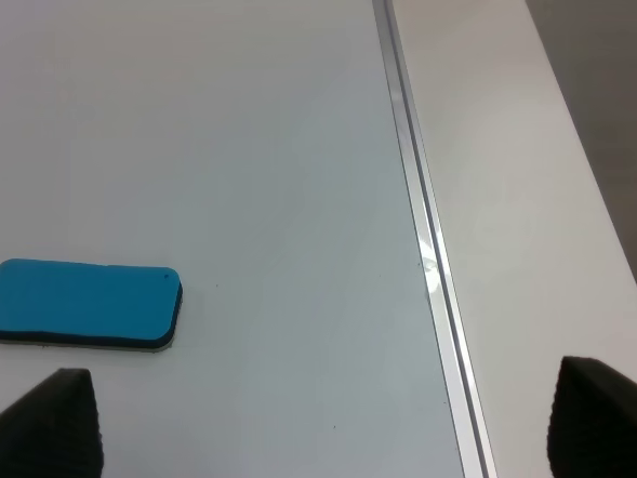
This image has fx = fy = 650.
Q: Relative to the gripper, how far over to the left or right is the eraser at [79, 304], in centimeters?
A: left by 13.6cm
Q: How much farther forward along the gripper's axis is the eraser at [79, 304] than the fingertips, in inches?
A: 9.5in
